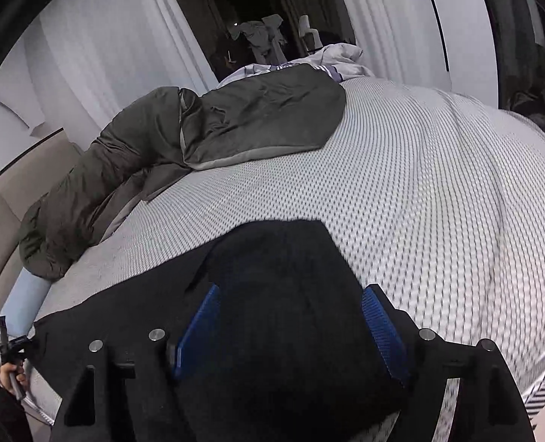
1. ok so point (322,112) and point (255,119), which one is further away from the camera in this shot
Point (255,119).
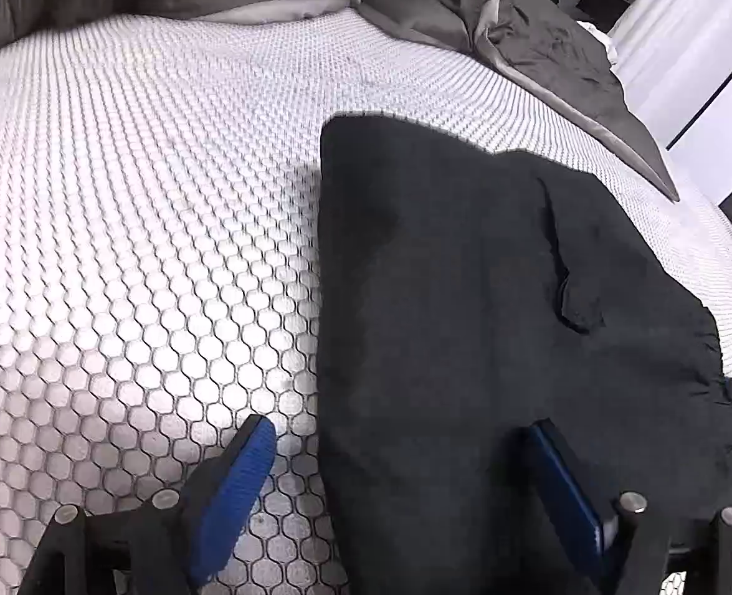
2. ok so point (380,327) and point (424,577), which one is further away from the camera in this shot
Point (380,327).
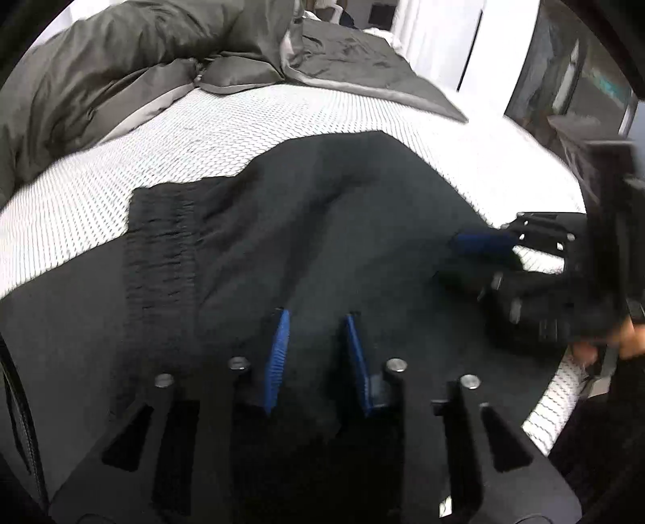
3. ok so point (445,281) and point (158,324), which one is further away from the camera in this shot
Point (445,281).
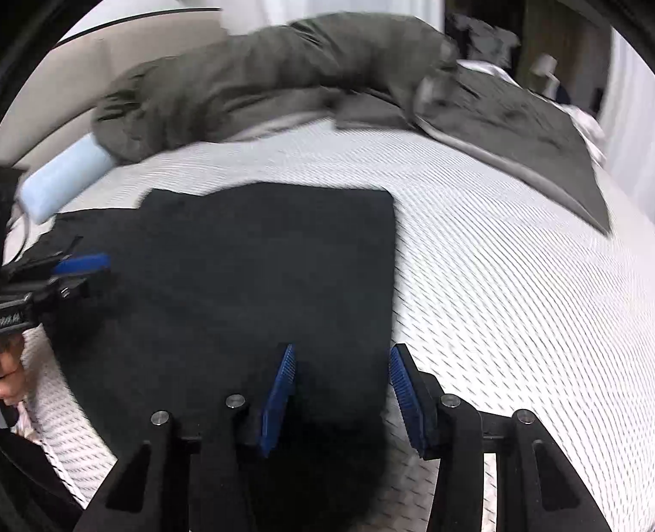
4. ok so point (530,268) and point (289,99), which one is further away from the camera in this shot
Point (289,99).
